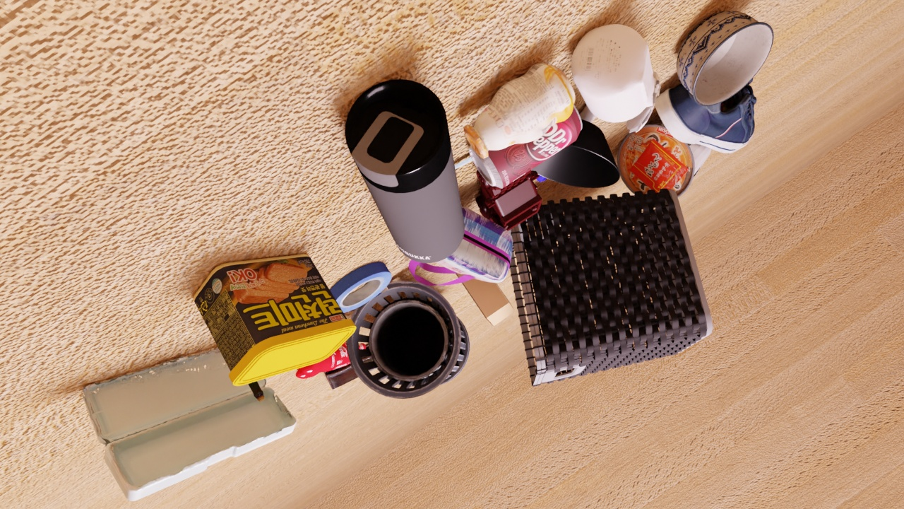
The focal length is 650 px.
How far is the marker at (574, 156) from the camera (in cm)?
84.6
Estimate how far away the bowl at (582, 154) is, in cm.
79.0
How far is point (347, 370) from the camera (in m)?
1.172
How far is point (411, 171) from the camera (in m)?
0.578
